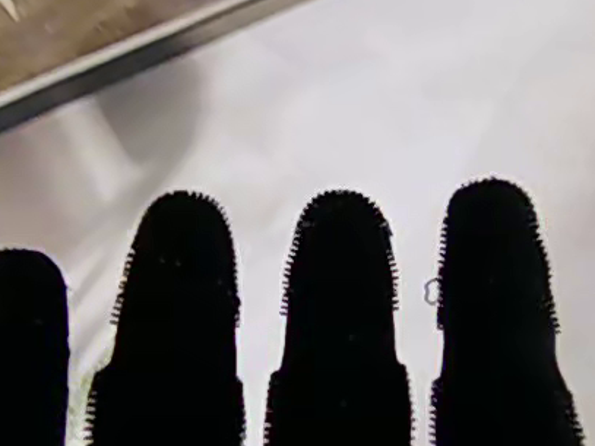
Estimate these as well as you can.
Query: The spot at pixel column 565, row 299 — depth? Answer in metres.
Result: 0.647
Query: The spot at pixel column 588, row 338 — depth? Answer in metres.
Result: 0.643
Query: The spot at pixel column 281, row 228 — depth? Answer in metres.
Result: 0.624
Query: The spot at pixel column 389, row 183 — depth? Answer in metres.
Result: 0.642
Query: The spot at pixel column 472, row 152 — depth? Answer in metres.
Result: 0.655
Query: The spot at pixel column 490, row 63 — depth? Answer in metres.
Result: 0.668
